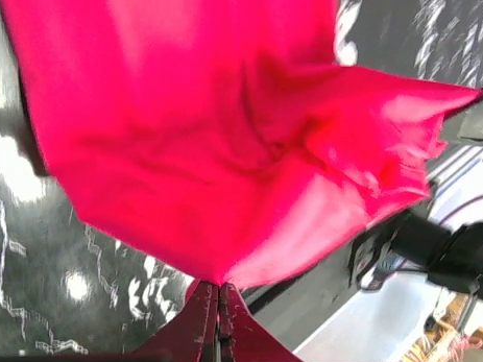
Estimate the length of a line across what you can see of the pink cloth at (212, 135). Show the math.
Actual size ≈ 21.4 cm
Edge pixels: (37, 135), (437, 135)
Size in the image = 437 - 37 = 400 px
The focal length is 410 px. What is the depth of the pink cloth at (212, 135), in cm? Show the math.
Distance = focal length · actual size / size in the image = 410 · 21.4 / 400 = 21.9 cm
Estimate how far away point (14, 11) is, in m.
0.161
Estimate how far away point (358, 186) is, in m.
0.215
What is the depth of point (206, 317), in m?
0.103
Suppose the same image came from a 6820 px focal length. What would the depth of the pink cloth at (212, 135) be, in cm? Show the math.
Distance = focal length · actual size / size in the image = 6820 · 21.4 / 400 = 364.9 cm
